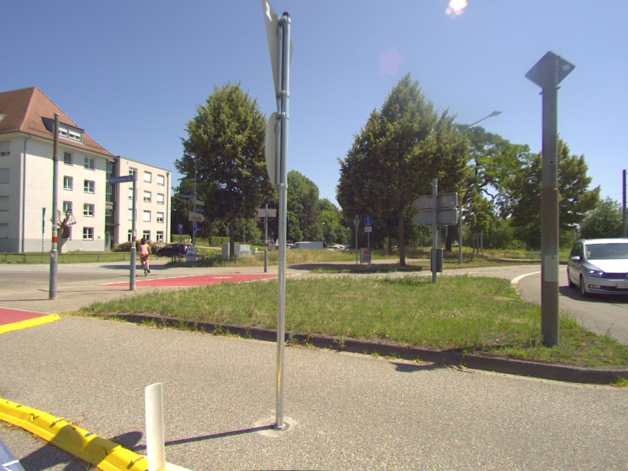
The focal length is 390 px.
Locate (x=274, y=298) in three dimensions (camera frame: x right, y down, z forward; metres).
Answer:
(-0.91, 1.42, 9.03)

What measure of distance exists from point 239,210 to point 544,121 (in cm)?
2368

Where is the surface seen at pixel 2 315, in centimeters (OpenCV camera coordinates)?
(-617, 155, 740)

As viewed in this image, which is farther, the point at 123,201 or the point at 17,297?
the point at 123,201

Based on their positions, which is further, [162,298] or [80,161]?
[80,161]

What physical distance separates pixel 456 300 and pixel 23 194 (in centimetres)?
4273

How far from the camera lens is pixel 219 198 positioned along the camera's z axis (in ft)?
85.5

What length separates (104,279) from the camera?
52.8ft

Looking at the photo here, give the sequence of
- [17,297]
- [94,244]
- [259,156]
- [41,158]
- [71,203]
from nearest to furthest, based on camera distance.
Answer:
[17,297]
[259,156]
[41,158]
[71,203]
[94,244]

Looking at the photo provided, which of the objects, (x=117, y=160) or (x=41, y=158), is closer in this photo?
(x=41, y=158)

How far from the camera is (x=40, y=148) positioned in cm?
3874

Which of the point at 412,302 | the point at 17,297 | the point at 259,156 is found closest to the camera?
the point at 412,302

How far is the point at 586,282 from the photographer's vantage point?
1185cm

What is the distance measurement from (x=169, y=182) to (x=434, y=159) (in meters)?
46.5

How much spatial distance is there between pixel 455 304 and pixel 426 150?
1526 centimetres

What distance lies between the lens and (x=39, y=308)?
27.1 feet

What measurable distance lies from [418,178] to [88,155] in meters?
39.3

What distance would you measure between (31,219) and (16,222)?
135 centimetres

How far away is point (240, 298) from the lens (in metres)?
9.04

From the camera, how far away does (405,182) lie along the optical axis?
23756mm

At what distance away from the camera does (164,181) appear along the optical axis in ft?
190

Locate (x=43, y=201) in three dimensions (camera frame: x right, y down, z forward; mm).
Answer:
(-28151, -3428, 39089)

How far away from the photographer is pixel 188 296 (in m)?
9.29
